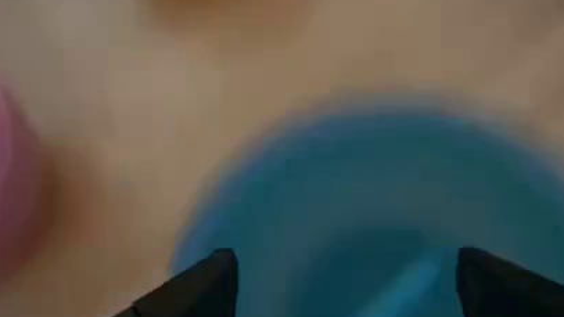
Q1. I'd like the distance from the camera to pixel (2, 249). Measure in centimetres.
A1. The depth is 24.0 centimetres.

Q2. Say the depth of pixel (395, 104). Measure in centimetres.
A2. That's 28.7 centimetres.

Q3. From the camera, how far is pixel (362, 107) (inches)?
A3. Approximately 11.4 inches.

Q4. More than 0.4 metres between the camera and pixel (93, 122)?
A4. No.

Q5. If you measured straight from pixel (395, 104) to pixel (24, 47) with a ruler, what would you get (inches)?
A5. I'd say 10.9 inches.

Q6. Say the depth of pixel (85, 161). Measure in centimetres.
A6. It's 30.4 centimetres away.

